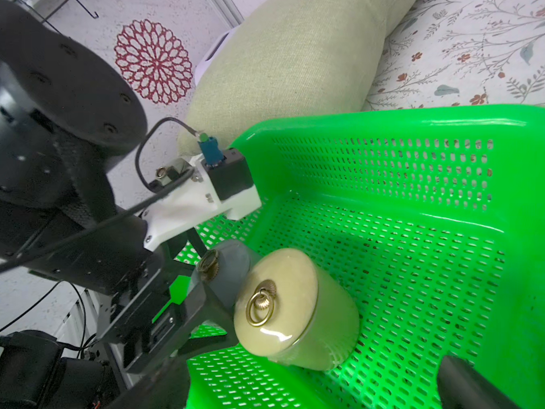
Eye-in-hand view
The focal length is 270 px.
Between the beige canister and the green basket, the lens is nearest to the beige canister.
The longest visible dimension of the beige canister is 0.109 meters.
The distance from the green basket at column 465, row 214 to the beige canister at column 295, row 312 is 0.173 meters.
